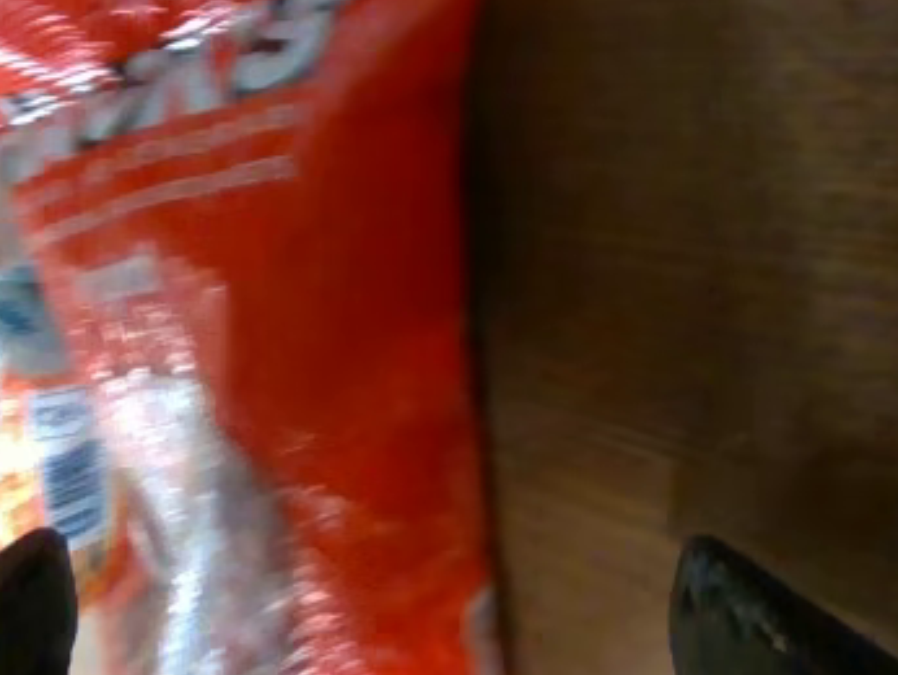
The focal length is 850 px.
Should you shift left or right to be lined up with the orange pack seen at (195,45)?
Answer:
left
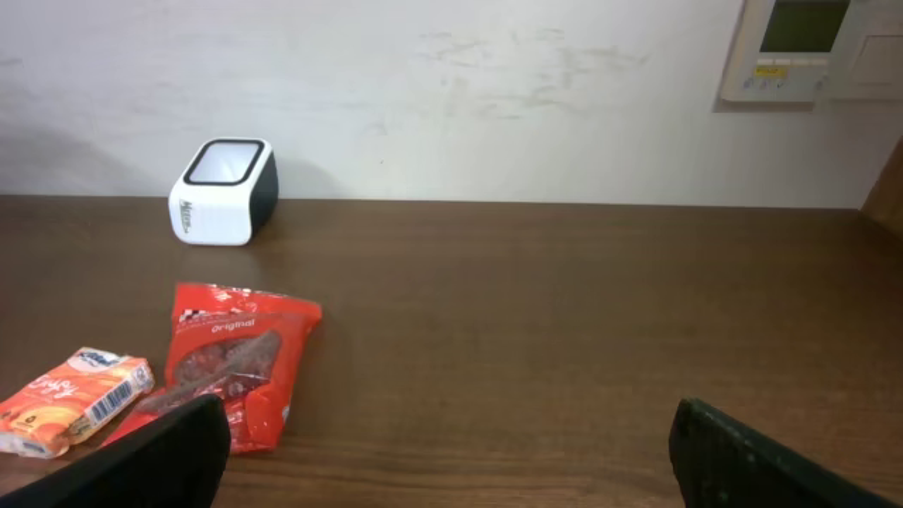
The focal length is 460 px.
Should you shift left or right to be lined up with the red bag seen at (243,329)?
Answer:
left
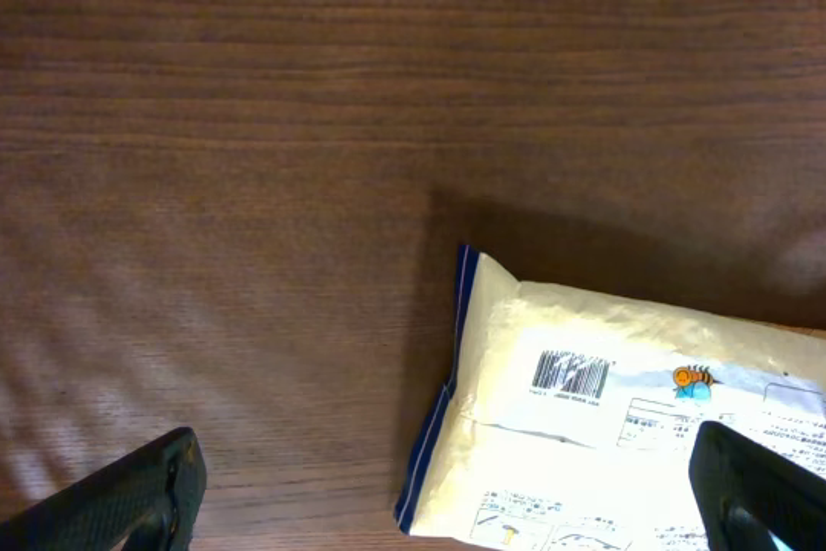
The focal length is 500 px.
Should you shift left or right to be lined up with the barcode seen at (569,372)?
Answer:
right
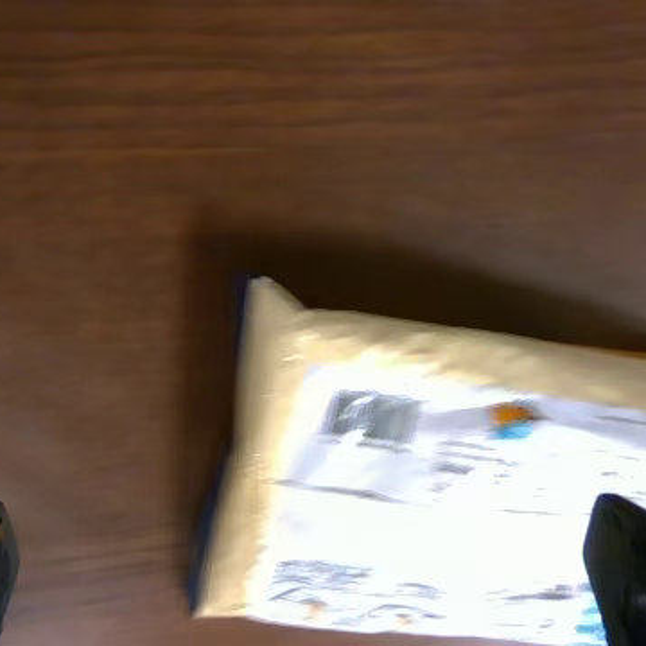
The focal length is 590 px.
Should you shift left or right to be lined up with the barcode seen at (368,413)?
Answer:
right
